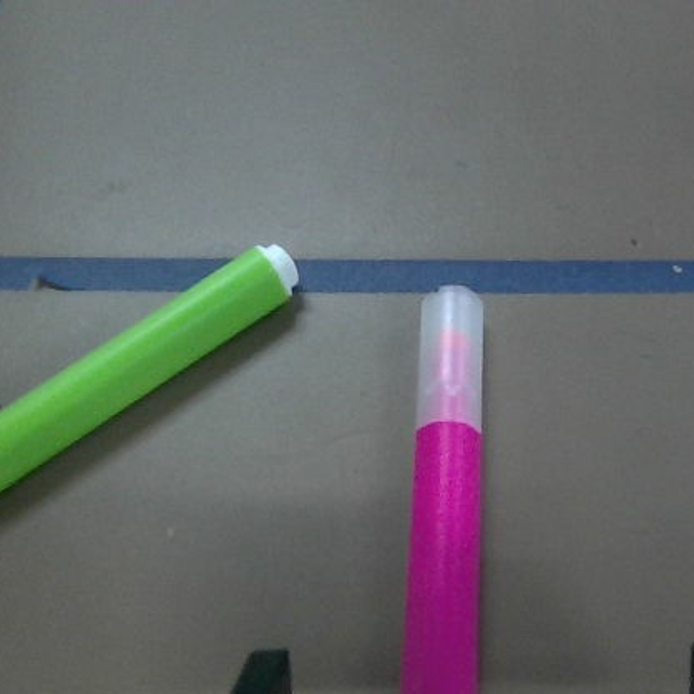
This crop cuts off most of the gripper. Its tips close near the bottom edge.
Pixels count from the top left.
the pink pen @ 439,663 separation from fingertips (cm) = 1.1
